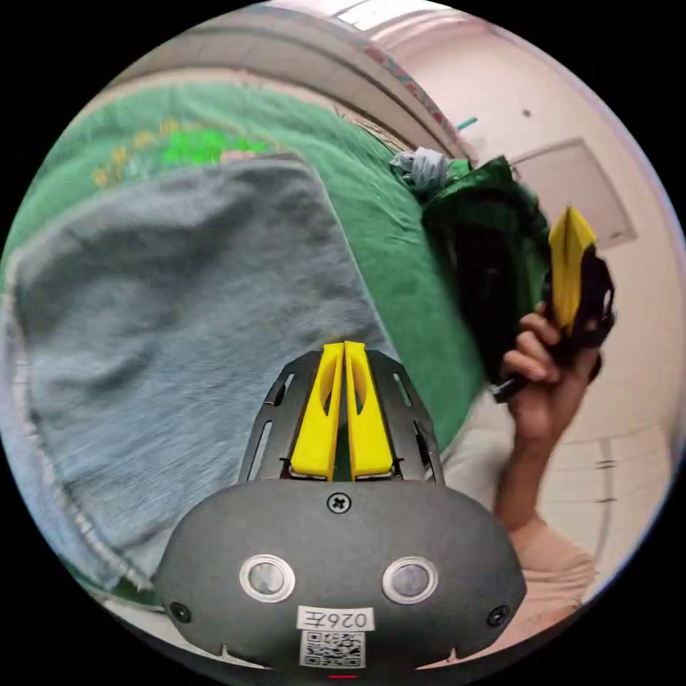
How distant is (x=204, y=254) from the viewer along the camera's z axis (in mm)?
145

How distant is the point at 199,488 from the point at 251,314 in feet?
0.55

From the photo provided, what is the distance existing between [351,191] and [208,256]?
1.112ft

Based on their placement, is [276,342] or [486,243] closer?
[276,342]

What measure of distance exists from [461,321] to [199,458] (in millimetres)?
669

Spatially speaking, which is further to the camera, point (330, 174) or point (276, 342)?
point (330, 174)

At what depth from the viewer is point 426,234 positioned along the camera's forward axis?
547 millimetres

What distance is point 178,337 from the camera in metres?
0.13

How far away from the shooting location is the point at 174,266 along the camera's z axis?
0.13m

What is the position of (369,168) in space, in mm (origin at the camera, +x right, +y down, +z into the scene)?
(64, -508, 429)

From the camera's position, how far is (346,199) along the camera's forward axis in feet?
1.07

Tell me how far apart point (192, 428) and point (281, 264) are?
0.18m

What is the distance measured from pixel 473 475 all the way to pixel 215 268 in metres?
0.50

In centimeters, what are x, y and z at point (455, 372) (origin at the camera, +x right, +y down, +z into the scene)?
(26.7, 5.5, 45.0)

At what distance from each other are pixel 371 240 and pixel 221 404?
1.176 feet

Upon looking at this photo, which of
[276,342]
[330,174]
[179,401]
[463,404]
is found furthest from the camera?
[463,404]

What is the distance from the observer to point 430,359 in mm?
388

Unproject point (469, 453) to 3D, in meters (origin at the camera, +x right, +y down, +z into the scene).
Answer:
(0.256, 0.214, 0.338)

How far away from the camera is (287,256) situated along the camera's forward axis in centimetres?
19.8

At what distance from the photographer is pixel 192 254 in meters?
0.14

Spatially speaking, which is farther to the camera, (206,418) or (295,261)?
(295,261)

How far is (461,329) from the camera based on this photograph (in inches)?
21.02

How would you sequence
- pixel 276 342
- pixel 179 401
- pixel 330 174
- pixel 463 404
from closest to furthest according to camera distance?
1. pixel 179 401
2. pixel 276 342
3. pixel 330 174
4. pixel 463 404
